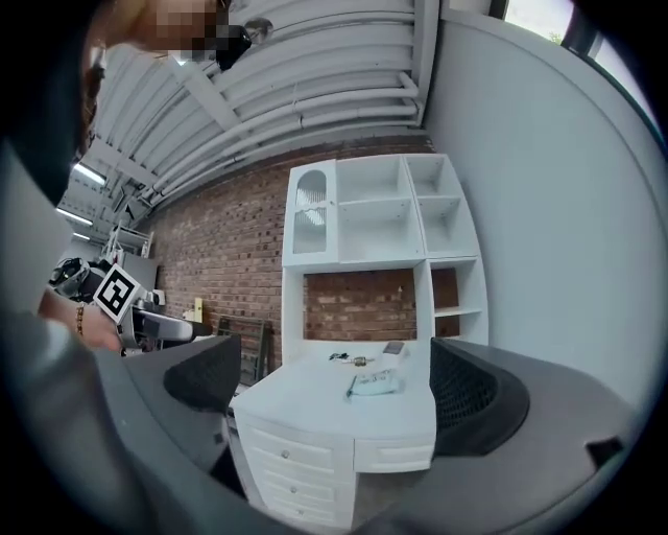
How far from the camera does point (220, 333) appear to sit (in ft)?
3.413

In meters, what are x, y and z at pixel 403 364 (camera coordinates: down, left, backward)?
(0.494, -0.346, -0.662)

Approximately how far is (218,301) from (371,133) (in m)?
2.124

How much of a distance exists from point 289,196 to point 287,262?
40.1 centimetres

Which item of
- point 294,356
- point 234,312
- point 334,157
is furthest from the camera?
point 334,157

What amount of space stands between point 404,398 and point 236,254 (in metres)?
1.483

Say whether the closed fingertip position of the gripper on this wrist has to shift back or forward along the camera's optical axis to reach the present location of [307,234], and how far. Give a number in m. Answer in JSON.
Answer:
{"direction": "forward", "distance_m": 0.692}

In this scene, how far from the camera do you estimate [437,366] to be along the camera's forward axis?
0.063 meters

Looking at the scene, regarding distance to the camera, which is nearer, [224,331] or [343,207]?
[343,207]

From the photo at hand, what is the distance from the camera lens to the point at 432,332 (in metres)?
0.589

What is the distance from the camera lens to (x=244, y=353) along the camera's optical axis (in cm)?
105.5

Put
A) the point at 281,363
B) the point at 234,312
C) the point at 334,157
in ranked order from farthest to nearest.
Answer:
the point at 334,157, the point at 234,312, the point at 281,363

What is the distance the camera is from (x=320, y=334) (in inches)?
38.87

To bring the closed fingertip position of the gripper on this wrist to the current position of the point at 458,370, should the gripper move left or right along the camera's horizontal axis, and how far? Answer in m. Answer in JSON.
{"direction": "right", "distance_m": 0.059}

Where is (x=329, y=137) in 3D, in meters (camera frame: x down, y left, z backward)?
(-1.246, 0.040, -1.298)

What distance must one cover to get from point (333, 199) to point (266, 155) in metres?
1.275

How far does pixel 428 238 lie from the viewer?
895 millimetres

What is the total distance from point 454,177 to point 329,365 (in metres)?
1.245

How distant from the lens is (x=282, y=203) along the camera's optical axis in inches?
49.76

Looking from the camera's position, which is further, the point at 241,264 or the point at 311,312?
the point at 241,264

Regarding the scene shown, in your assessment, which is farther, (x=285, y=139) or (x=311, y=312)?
(x=285, y=139)

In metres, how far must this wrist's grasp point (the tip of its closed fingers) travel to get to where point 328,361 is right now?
0.813

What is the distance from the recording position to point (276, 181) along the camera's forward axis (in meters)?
1.336

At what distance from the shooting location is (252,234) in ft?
4.136

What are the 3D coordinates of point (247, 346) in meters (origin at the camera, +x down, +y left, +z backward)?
(0.646, 0.672, -1.064)

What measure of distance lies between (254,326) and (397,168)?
1.516m

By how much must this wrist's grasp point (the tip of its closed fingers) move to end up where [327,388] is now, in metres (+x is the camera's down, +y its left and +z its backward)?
(0.415, 0.016, -0.397)
